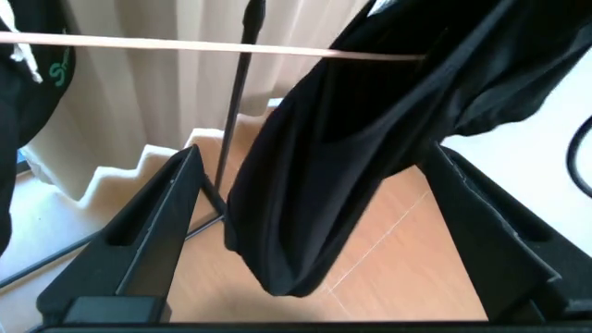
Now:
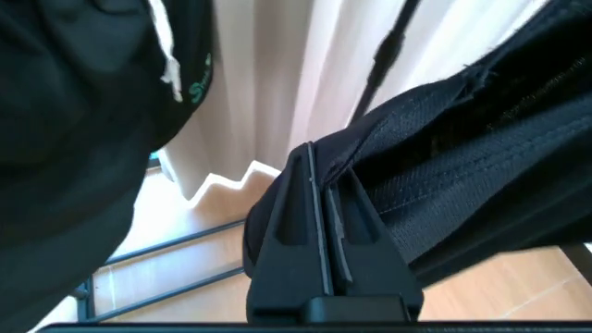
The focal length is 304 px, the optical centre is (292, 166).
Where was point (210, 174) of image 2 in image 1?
[98, 167]
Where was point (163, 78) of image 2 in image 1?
[14, 56]
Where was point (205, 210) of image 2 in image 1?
[100, 206]
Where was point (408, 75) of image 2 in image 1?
[284, 37]
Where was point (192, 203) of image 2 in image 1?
[83, 202]
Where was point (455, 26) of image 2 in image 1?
out of view
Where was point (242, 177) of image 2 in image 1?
[137, 163]
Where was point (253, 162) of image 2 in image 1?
[146, 146]
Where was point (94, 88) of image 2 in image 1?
out of view
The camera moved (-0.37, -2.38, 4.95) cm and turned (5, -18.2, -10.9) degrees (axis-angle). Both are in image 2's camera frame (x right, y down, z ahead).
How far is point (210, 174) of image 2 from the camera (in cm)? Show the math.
Same point in image 1: (98, 167)
Lens distortion: small
Corrected for the turn = (98, 167) rotated by (-5, 18.2, 10.9) degrees = (214, 168)
Shift in y = 168 − 174 = -6 px, too small to triangulate
Depth ≈ 116.1 cm
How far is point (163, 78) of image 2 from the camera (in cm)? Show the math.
Same point in image 1: (14, 56)
Lens distortion: small
Corrected for the turn = (14, 56) rotated by (-5, 18.2, 10.9) degrees = (176, 70)
Shift in x = 176 − 163 = 13 px
Pixels from centre = 176 − 292 = -116 px
Depth = (focal length × move right − pixels from centre × move ahead) / shift = (304 × (-0.37) − (-116) × 4.95) / 13 = (-112.48 − (-574.2)) / 13 = 461.72 / 13 = 35.5 cm
